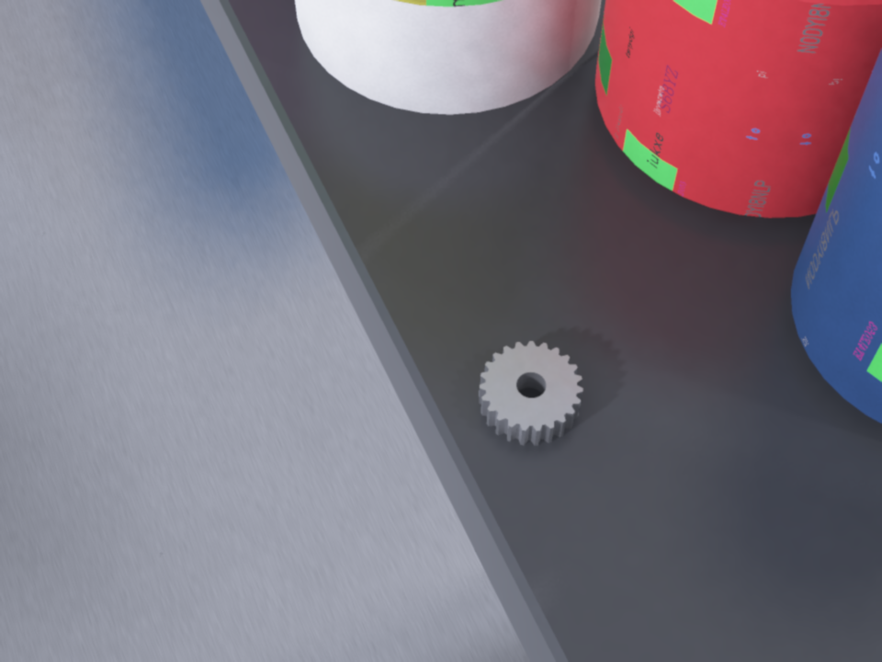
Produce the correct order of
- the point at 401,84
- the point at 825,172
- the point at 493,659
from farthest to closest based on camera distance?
the point at 493,659, the point at 401,84, the point at 825,172

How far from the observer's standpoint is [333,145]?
35.7cm

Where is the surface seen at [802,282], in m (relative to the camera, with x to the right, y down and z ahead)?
(0.085, -0.011, 0.312)

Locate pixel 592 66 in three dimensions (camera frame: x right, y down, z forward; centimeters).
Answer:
(4.2, -7.4, 37.2)

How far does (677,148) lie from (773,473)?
0.271ft

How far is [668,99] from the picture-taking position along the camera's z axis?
0.318m

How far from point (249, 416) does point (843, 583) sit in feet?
2.691

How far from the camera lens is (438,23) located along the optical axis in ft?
1.094

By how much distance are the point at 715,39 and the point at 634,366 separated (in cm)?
7.9

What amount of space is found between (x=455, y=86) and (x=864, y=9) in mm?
115

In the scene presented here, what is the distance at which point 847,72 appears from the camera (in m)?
0.291

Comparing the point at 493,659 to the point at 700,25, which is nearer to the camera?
the point at 700,25

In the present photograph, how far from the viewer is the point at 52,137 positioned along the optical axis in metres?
1.229

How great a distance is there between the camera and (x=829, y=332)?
301mm

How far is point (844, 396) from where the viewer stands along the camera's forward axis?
30.8cm

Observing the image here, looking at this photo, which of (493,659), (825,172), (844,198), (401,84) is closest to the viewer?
(844,198)

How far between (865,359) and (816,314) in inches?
0.68

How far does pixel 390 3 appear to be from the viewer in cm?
33.1

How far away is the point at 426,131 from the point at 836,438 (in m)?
0.134

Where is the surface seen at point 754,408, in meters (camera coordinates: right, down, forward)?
(0.074, 0.018, 0.314)

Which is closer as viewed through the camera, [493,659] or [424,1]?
[424,1]

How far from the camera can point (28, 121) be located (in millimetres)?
1239

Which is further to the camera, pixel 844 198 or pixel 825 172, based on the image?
pixel 825 172
